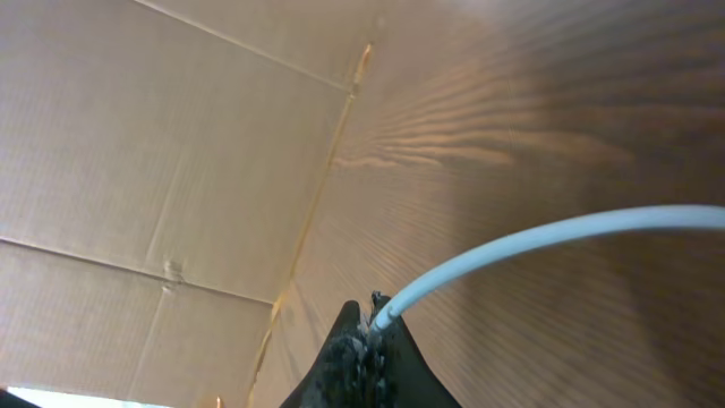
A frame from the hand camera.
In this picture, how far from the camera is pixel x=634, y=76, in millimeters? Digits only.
135

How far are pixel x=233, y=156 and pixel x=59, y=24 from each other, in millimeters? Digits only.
280

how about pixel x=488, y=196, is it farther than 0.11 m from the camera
yes

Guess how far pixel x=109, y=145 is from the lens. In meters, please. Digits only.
0.523

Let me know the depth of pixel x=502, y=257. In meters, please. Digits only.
0.166

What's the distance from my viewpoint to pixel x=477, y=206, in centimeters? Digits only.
19.9

